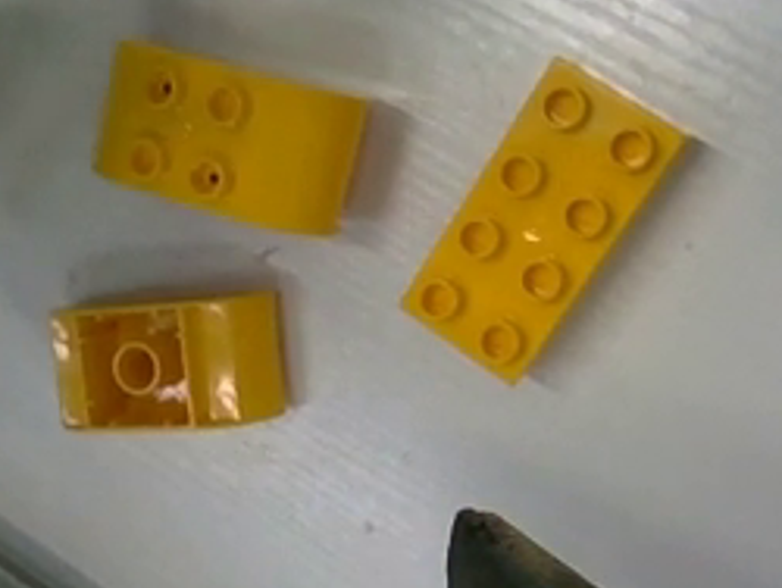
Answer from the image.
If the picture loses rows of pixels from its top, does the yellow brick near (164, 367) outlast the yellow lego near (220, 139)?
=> Yes
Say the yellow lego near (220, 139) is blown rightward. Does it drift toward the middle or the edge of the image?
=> The middle
